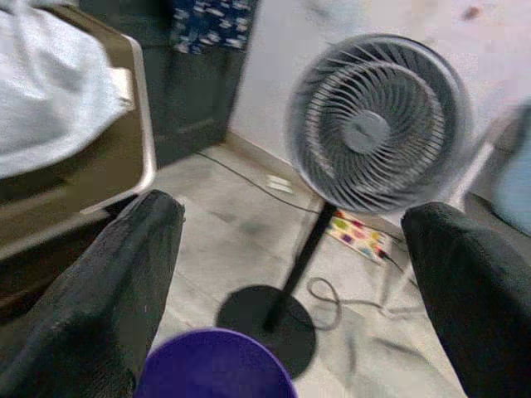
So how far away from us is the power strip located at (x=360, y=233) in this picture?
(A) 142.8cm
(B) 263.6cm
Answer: (A)
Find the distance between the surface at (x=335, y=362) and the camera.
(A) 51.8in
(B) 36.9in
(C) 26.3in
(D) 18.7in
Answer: (B)
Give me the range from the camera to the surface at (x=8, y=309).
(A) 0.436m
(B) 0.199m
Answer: (A)
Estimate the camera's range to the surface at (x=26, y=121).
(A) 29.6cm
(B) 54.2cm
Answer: (A)
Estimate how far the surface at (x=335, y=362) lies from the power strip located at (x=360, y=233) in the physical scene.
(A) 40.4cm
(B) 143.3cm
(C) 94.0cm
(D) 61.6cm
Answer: (D)
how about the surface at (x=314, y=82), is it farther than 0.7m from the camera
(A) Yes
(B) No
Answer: (B)
